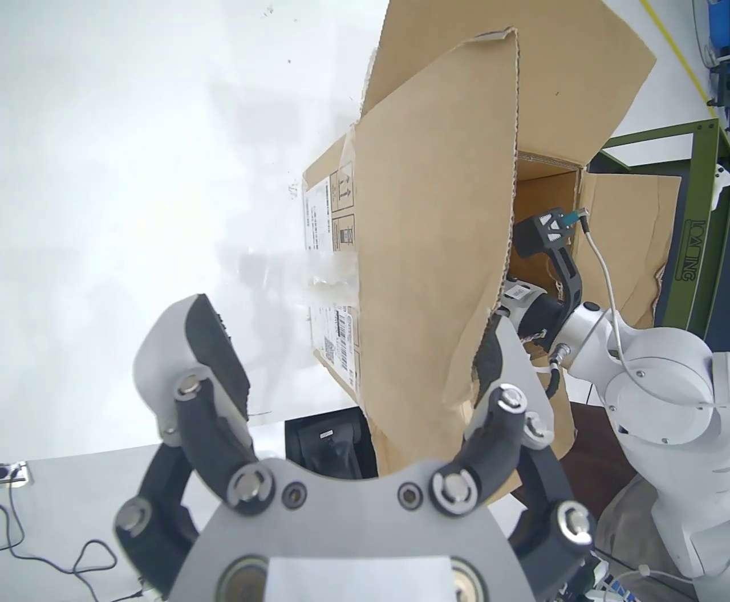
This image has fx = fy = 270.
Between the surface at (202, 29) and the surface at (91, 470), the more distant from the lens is the surface at (91, 470).
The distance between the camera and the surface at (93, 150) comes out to 9 in.
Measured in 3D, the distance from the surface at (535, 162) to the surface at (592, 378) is 9 in.
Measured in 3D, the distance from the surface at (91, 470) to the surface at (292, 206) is 45 in.
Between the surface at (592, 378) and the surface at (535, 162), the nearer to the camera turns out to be the surface at (592, 378).
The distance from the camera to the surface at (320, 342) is 13 in.
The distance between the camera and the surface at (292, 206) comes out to 13 in.
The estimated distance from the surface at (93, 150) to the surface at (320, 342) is 12 in.
